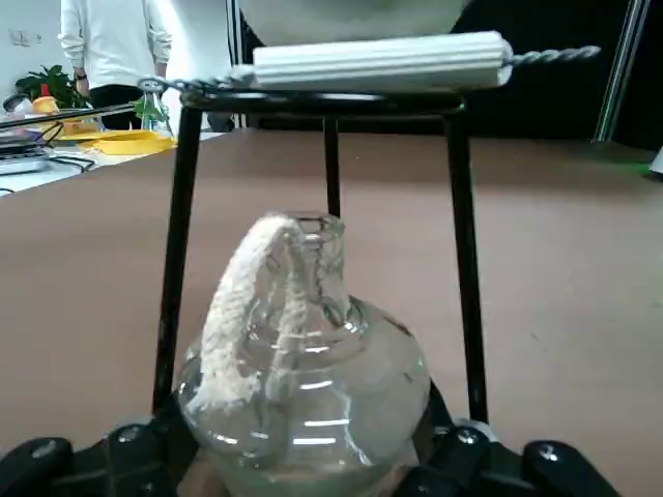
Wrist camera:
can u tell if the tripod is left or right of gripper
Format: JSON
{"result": "right"}

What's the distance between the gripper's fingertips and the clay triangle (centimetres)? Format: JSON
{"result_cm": 11.6}

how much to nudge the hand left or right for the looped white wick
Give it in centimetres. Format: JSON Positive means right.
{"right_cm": -1.7}

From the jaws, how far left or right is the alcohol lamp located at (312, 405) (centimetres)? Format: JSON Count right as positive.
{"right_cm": 0.4}

